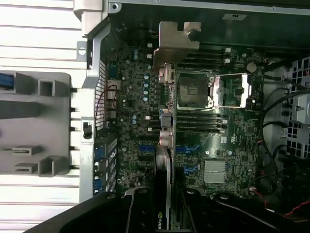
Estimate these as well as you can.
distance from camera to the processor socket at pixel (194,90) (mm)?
371
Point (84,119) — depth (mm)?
223
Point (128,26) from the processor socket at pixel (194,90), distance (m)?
0.165
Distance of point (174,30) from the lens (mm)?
112
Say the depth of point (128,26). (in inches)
11.8
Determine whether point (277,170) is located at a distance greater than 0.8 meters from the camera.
No.
